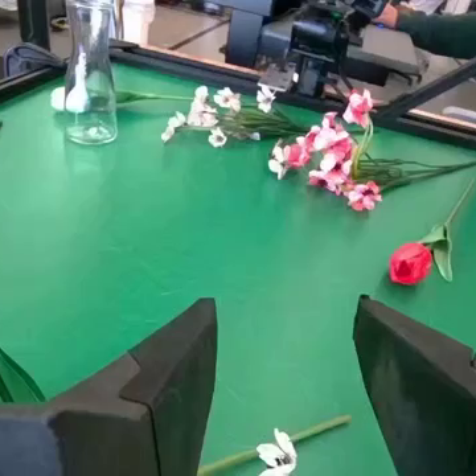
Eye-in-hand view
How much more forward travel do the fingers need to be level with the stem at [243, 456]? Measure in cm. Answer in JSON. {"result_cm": 7.6}
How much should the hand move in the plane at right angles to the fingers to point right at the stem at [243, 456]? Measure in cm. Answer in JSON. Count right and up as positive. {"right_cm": -1.3, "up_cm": -12.8}
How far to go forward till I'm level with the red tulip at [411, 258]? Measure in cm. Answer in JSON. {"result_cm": 23.1}
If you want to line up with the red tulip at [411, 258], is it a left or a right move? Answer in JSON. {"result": "right"}
